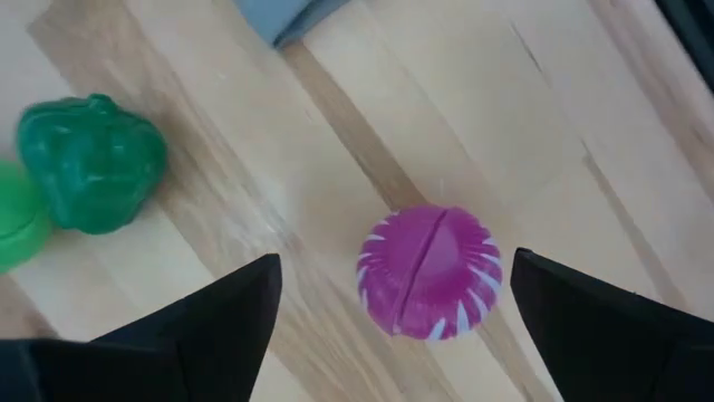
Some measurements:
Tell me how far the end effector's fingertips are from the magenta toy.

~2.3cm

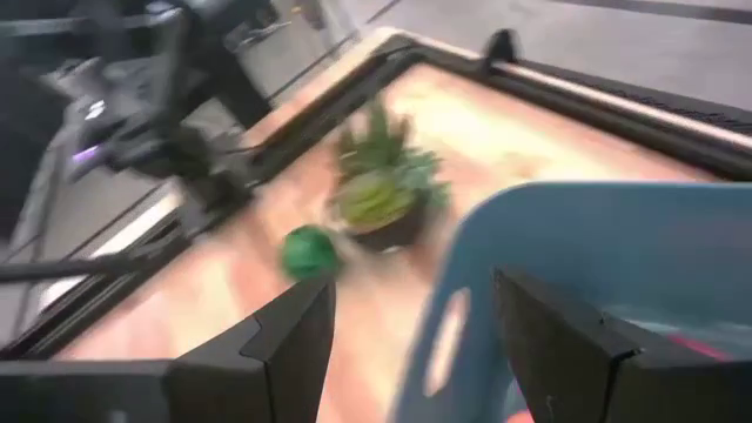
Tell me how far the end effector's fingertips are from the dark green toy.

~26.8cm

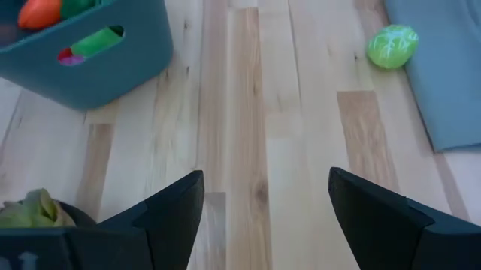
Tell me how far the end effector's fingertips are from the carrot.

~39.5cm

